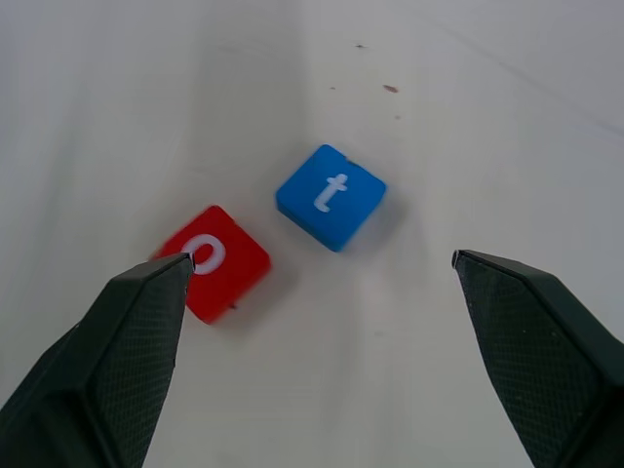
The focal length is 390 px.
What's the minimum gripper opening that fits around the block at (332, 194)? about 3.4 cm
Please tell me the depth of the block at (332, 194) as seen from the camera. about 15.6 cm
